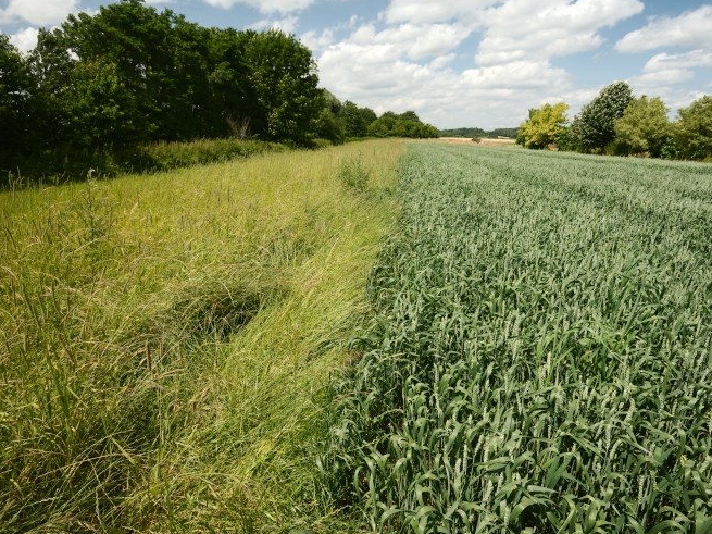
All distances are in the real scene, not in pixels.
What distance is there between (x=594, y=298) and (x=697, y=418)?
1259 mm

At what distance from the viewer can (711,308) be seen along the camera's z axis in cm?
312

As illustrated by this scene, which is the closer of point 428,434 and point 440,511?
point 440,511

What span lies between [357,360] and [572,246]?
10.6 ft

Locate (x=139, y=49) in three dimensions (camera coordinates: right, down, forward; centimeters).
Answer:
(-1526, -1537, 2543)

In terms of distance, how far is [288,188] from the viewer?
7.73m

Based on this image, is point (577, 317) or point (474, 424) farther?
point (577, 317)

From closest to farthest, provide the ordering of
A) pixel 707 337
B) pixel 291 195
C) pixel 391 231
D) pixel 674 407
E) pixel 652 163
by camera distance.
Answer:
pixel 674 407
pixel 707 337
pixel 391 231
pixel 291 195
pixel 652 163

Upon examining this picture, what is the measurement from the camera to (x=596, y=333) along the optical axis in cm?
234

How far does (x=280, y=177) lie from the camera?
8.85 m

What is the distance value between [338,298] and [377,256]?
1463mm

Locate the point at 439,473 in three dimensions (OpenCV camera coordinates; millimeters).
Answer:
(398, 980, 1632)

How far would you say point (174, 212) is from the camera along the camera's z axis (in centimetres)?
508

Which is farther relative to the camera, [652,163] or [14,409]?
[652,163]

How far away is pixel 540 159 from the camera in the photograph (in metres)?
24.5

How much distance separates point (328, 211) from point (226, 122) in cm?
3325

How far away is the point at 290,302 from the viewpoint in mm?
3387

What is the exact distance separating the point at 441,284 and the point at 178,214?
370 cm

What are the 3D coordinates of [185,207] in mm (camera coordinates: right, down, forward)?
(-2531, -886, 5304)

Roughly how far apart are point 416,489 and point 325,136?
171 feet

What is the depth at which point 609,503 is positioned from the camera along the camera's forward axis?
4.68 ft

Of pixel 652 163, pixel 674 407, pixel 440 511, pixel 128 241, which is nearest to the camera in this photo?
pixel 440 511

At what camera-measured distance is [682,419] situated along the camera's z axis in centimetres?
182
